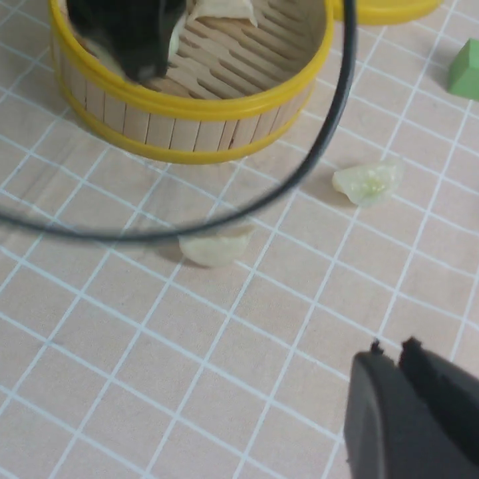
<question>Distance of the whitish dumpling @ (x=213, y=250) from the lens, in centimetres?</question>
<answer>42.9 centimetres</answer>
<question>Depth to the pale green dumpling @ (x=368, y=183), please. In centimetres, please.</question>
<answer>45.9 centimetres</answer>
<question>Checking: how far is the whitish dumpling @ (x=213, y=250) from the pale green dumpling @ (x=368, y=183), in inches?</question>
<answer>5.3 inches</answer>
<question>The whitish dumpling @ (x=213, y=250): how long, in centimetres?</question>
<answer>5.0 centimetres</answer>
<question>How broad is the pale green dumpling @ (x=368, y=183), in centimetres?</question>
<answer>3.2 centimetres</answer>
